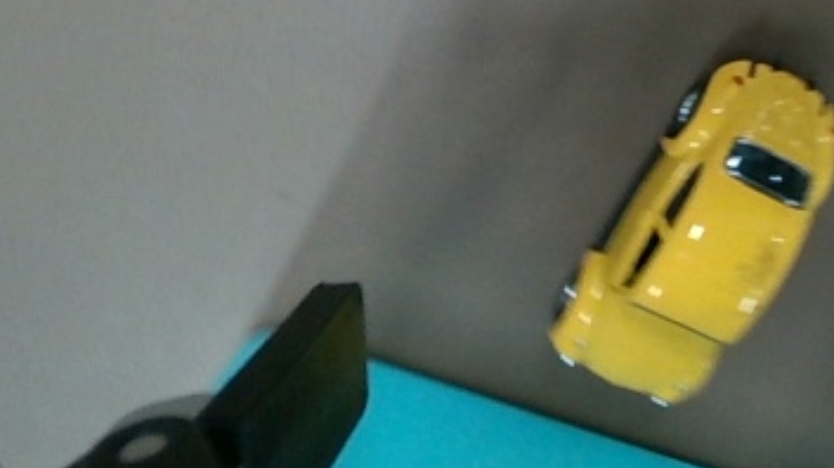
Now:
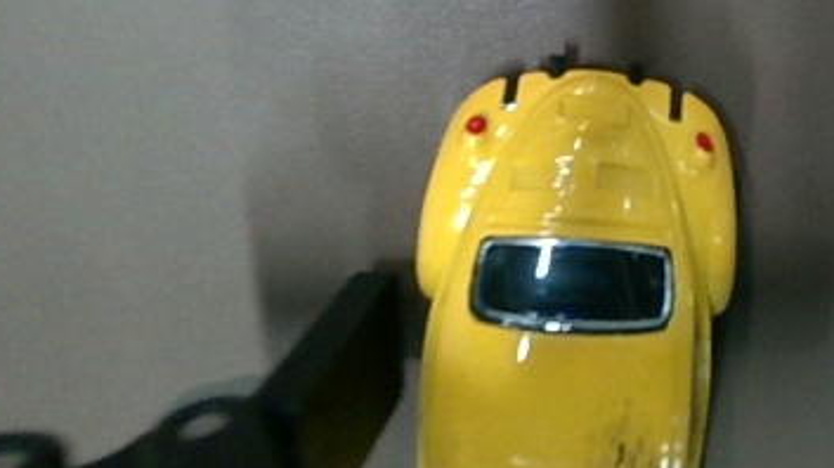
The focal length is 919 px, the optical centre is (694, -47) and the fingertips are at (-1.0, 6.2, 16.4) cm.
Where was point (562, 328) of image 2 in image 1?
[760, 189]
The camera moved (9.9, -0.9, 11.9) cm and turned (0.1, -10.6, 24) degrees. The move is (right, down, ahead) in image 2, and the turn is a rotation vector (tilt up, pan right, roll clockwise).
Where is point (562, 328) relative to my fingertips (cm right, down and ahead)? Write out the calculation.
Match in image 1: (760, 189)
Lens distortion: small
With the camera's turn undone = (760, 189) rotated by (-0.1, 10.6, -24) degrees = (1026, 115)
Shift in x = 1026 - 562 = 464 px
Pixels from centre = 1026 - 694 = 332 px
Depth = (focal length × move right - pixels from centre × move ahead) / shift = (919 × 9.9 - 332 × 11.9) / 464 = (9098.1 - 3950.8) / 464 = 5147.3 / 464 = 11.1 cm
Right of the camera = (x - centre x) × depth / focal length = (562 - 694) × 11.1 / 919 = -1.6 cm
Down from the camera = (y - centre y) × depth / focal length = (328 - (-47)) × 11.1 / 919 = 4.5 cm
Offset = (right, down, depth) - fingertips = (-1.6, 4.5, 11.1) - (-1.0, 6.2, 16.4) = (-0.6, -1.7, -5.3) cm
Between the fingers? no
